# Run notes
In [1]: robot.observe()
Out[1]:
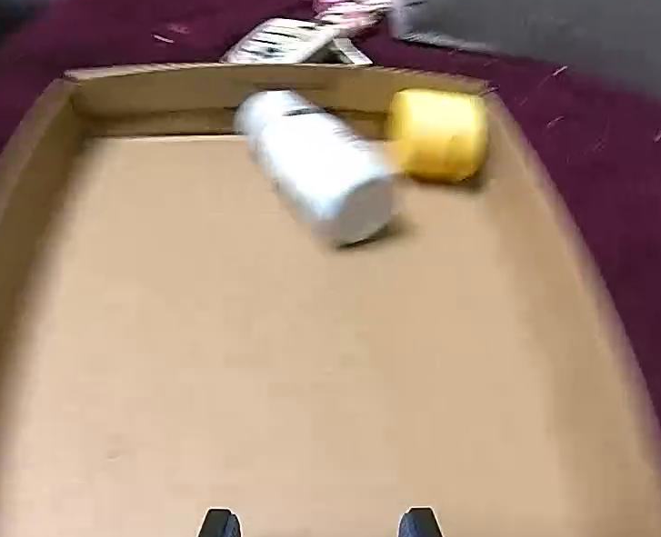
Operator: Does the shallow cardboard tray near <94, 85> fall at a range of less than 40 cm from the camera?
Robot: Yes
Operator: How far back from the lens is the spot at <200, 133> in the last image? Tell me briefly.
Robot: Around 26.1 cm.
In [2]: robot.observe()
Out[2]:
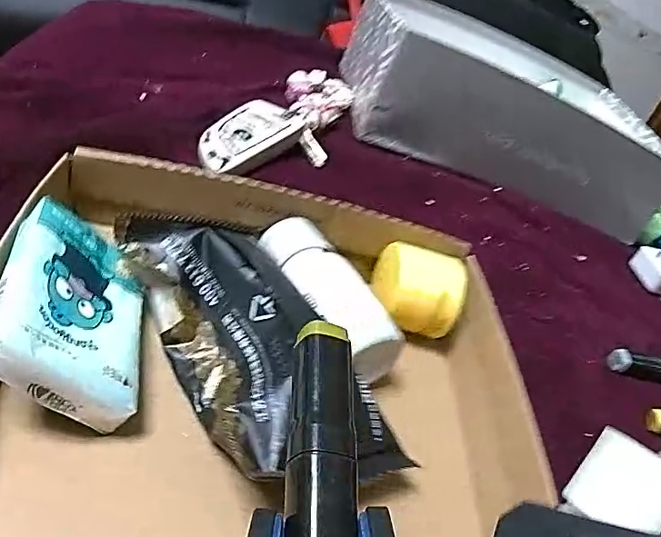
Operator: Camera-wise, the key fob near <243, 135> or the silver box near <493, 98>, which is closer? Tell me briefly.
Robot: The key fob.
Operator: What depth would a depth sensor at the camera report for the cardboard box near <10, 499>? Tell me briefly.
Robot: I'd say 14.1 cm.
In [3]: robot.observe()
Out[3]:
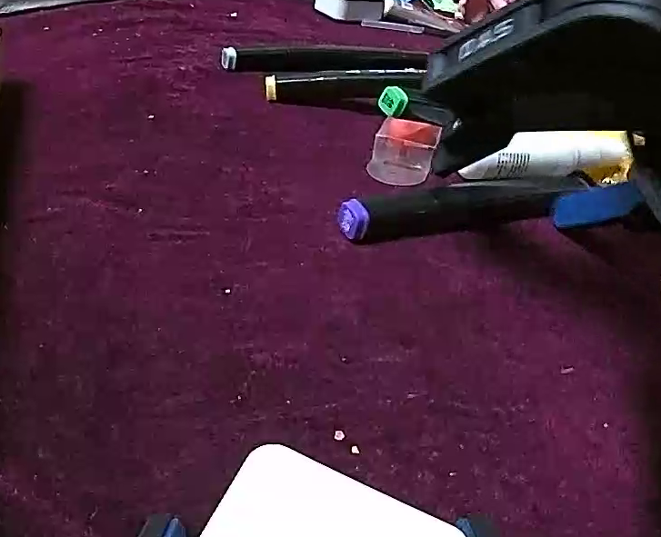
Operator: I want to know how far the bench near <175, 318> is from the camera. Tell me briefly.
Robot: Roughly 16.5 cm from the viewpoint.
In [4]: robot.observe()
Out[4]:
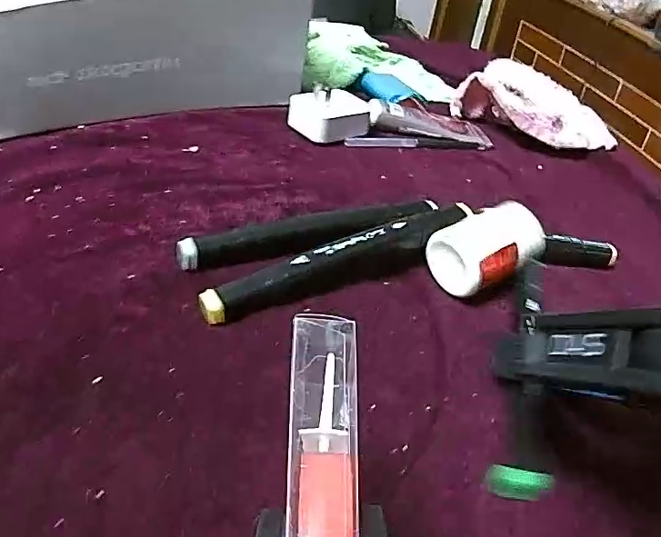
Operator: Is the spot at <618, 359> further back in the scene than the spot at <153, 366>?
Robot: No
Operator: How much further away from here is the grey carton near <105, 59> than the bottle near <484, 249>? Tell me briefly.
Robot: Depth difference is 7.6 cm.
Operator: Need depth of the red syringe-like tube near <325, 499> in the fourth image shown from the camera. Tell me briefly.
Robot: Somewhere near 10.1 cm.
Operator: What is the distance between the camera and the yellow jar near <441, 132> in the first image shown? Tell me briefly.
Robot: 23.0 cm.
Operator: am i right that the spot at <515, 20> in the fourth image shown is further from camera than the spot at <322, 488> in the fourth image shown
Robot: Yes
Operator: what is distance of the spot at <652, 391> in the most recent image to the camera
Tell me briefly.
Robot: That's 10.8 cm.
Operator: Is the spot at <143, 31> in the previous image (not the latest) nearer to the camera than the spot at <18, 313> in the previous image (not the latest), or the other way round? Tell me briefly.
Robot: The spot at <18, 313> in the previous image (not the latest).
